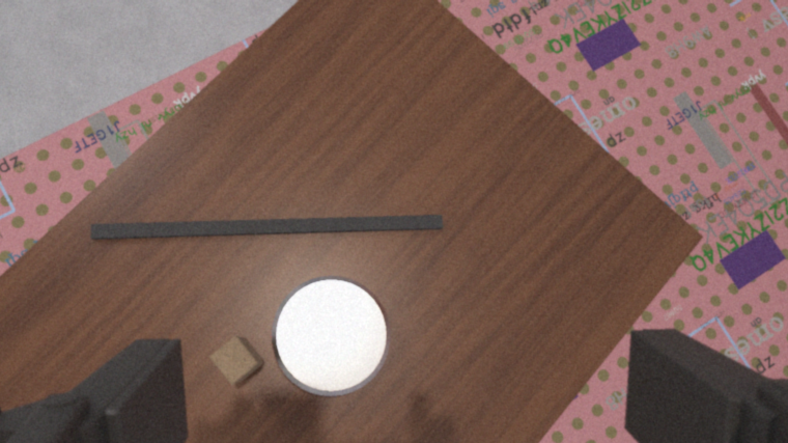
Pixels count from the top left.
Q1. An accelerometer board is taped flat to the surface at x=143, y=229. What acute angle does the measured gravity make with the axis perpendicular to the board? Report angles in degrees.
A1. 0 deg

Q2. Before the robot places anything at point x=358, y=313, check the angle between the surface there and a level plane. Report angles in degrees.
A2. 0 deg

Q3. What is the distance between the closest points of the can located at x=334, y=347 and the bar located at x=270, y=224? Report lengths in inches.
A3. 1.5 inches

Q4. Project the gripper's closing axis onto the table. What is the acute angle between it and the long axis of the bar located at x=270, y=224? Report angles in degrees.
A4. 2 deg

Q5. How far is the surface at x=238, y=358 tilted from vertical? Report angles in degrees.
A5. 90 deg

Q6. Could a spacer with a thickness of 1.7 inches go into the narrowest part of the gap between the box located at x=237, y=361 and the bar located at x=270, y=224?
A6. yep

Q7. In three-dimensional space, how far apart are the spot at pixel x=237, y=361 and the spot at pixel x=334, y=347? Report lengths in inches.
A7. 2.9 inches

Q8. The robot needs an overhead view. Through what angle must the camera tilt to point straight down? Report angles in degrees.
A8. 15 deg

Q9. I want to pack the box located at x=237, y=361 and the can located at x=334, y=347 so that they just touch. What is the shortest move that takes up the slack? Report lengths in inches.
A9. 0.4 inches

